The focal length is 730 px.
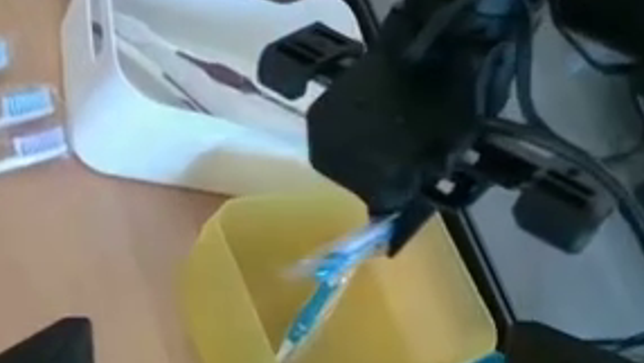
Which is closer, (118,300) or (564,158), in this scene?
(564,158)

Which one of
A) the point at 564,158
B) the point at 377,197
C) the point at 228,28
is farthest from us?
the point at 228,28

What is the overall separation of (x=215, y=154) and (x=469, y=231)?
263 millimetres

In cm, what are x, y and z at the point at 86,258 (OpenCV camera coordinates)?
(-12.9, 4.2, 38.8)

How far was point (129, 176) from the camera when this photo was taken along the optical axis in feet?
1.408

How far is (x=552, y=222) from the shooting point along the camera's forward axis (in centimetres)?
31.9

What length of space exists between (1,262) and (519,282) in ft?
6.735

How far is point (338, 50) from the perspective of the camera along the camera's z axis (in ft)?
1.229

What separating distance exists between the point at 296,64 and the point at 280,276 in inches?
6.20

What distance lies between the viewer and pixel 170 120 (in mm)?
387

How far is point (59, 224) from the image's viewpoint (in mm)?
388

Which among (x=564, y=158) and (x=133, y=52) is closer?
(x=564, y=158)

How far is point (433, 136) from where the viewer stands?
301mm

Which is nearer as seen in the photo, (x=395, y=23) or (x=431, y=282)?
(x=395, y=23)

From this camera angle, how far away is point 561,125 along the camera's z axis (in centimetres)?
293.7

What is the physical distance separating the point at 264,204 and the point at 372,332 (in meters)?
0.142

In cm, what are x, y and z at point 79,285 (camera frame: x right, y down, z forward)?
(-13.0, 5.5, 37.8)

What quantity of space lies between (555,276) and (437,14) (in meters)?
2.224

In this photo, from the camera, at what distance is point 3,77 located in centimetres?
41.0

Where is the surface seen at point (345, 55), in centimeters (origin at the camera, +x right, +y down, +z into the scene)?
(1.0, -6.3, 37.6)

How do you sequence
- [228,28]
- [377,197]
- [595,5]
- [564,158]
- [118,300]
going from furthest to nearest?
[228,28], [118,300], [564,158], [377,197], [595,5]

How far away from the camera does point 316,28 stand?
391mm

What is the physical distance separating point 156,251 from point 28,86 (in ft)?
0.399
